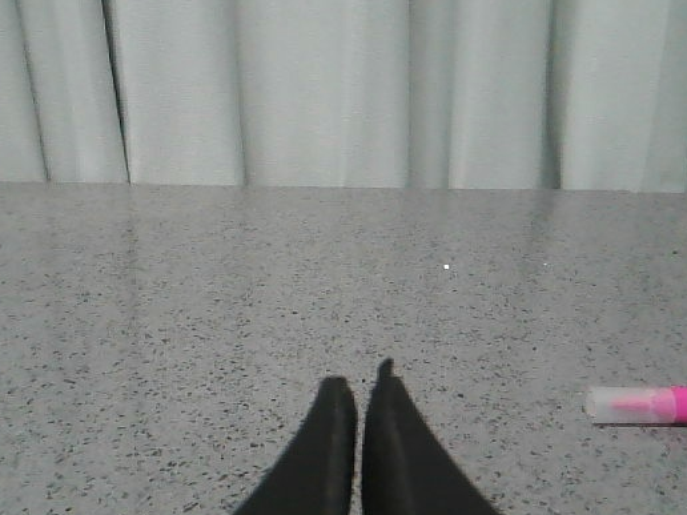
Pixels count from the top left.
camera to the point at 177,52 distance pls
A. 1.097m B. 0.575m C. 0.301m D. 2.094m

B.

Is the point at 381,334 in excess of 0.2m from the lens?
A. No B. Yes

B.

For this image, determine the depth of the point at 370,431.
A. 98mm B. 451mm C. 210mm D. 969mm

A.

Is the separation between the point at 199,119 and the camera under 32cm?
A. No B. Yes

A.

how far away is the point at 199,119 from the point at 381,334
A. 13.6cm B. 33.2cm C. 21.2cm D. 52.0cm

B.

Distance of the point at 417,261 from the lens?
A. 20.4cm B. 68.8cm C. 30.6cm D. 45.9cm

D.

